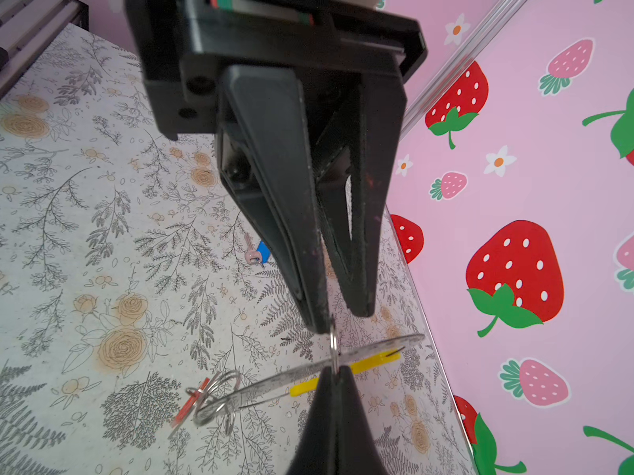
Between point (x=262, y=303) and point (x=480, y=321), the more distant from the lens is point (x=480, y=321).
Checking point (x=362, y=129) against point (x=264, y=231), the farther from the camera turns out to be point (x=264, y=231).
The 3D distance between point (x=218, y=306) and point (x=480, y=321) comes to 486 millimeters.
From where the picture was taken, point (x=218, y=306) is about 362 millimeters away.
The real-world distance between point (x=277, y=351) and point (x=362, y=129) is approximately 341 millimeters.
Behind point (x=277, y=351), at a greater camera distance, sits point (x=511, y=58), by 186 millimeters.
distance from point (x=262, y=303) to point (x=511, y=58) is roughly 712 millimeters
